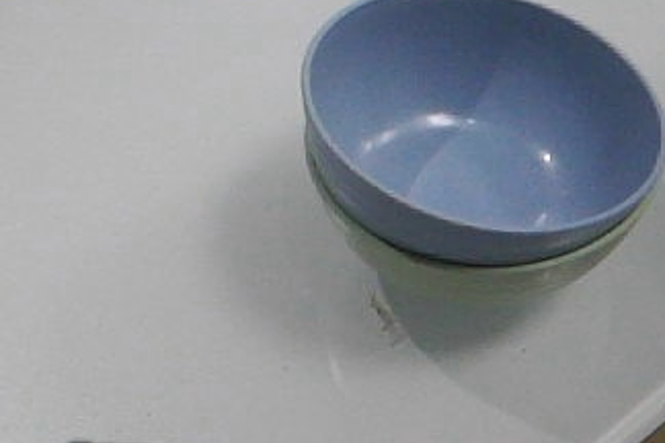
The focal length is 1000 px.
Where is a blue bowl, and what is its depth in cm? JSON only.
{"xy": [481, 130], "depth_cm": 42.9}
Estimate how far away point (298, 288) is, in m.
0.408
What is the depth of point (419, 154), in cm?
42.1
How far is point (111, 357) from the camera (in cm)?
39.3
